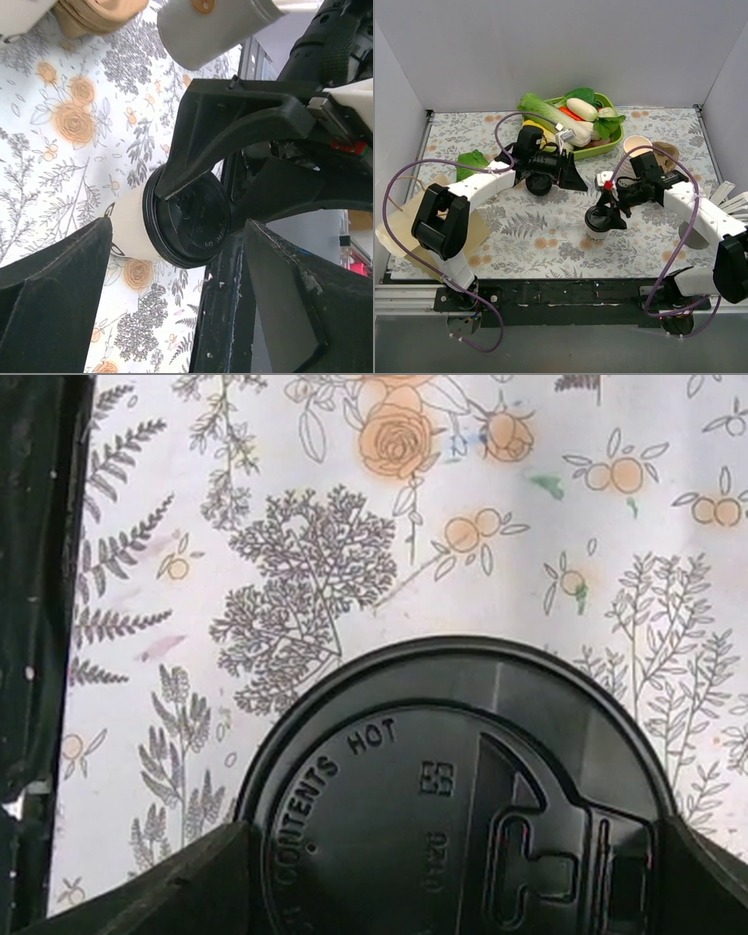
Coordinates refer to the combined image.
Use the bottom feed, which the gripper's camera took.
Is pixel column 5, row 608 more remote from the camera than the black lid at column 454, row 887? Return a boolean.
true

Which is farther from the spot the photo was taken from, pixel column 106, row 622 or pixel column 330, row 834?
pixel column 106, row 622

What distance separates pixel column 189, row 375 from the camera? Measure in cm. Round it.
~32 cm

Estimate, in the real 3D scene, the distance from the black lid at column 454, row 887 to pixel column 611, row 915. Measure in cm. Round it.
~3 cm

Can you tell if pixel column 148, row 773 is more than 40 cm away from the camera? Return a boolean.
false

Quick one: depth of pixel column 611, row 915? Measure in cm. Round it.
~14 cm

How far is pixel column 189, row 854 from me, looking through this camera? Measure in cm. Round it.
~13 cm

